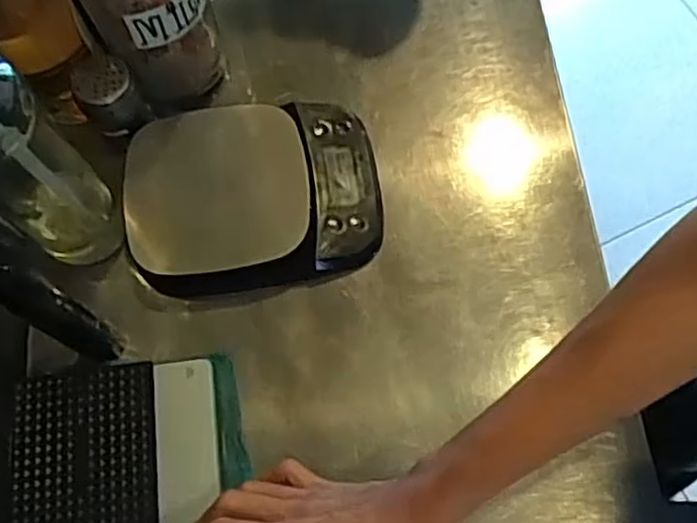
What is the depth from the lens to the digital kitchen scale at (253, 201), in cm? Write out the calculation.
Edges: (122, 206), (383, 206)
True size across the view ≈ 21.3 cm
Apparent size = 383 − 122 = 261 px
Focal length ≈ 690 px
Distance = focal length × true size / apparent size = 690 × 21.3 / 261 = 56.3 cm
